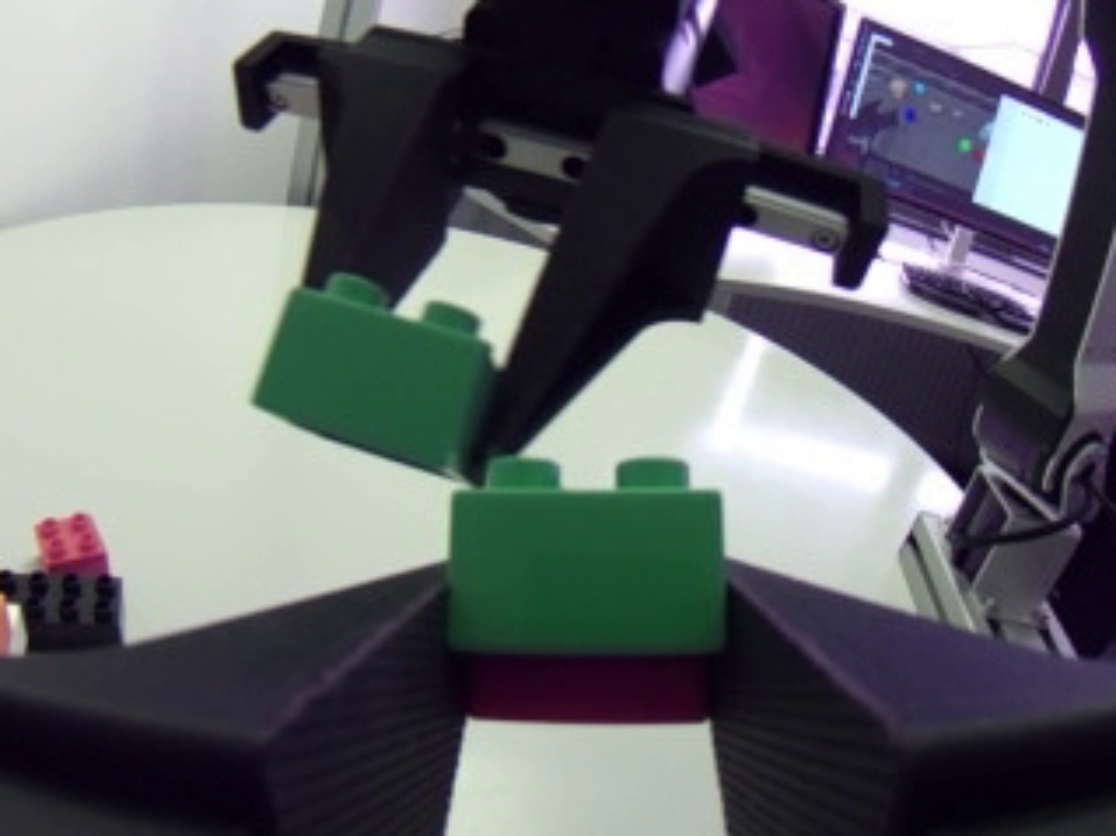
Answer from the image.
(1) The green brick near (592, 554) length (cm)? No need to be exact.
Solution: 3 cm.
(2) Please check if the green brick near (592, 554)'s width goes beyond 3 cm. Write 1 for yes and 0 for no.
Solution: 0
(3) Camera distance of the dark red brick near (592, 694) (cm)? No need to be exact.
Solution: 9 cm.
